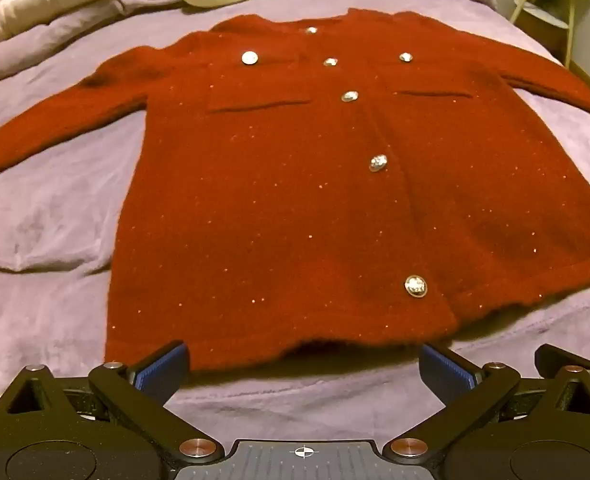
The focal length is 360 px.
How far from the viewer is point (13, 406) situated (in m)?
0.06

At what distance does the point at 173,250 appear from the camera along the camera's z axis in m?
0.27

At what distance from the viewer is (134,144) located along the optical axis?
37.0 centimetres

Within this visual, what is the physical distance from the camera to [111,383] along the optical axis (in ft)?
0.26

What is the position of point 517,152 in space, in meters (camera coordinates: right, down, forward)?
(0.238, -0.097, 0.324)

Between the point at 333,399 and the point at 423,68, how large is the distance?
423 mm

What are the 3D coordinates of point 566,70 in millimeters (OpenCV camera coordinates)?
(515, -333, 479)

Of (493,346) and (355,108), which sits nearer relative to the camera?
(493,346)

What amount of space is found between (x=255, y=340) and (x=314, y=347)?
0.04 m

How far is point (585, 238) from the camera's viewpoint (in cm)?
27.0

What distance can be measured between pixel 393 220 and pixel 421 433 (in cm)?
22.9

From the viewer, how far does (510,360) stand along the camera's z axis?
0.24 m

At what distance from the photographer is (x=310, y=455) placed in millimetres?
58

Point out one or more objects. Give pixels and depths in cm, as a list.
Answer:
- purple bedspread (15, 247): 29.9 cm
- rumpled purple duvet (74, 29): 61.5 cm
- red knitted cardigan (301, 190): 30.2 cm

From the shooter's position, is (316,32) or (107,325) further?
(316,32)

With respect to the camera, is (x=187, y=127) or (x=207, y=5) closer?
(x=187, y=127)

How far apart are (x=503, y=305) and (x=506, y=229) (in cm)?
7.7

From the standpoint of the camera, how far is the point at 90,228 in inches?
12.11
